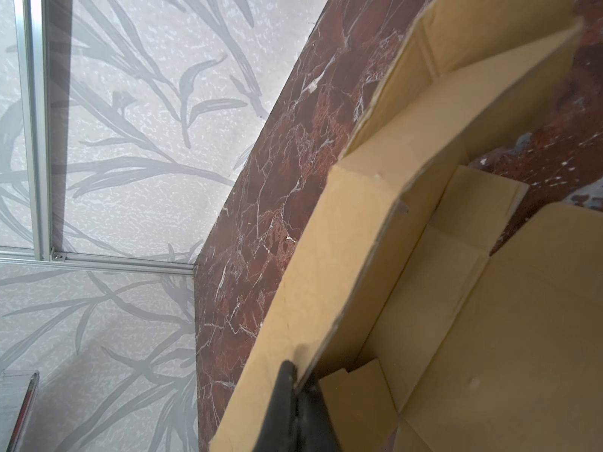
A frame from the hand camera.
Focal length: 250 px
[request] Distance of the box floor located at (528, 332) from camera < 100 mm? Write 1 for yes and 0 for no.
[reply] 0
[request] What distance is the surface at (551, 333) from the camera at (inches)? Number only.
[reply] 6.3
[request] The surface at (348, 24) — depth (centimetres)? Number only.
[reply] 38.3
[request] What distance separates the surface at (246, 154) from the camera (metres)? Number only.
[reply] 0.654
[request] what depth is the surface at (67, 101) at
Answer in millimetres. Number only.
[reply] 466
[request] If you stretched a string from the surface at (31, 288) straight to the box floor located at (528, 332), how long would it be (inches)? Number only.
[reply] 38.6
